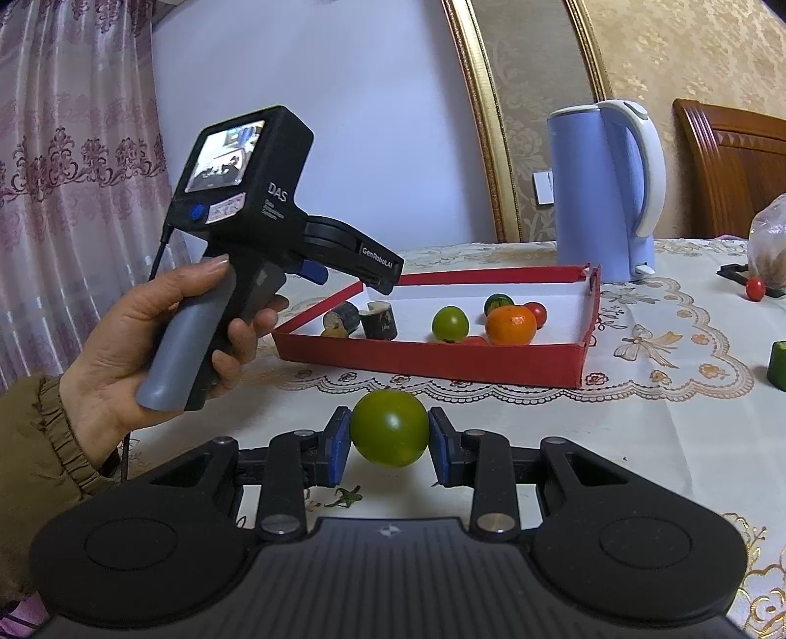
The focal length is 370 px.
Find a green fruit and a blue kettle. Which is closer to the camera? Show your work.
Green fruit: at (388, 422), depth ≈ 12.8 cm
Blue kettle: at (607, 152), depth ≈ 35.5 cm
Comparison: 12.8 < 35.5
Closer to the camera: green fruit
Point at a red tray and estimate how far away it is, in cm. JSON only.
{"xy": [569, 291], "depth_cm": 38.0}
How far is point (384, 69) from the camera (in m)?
0.948
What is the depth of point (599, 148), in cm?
35.7
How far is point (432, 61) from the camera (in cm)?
90.2
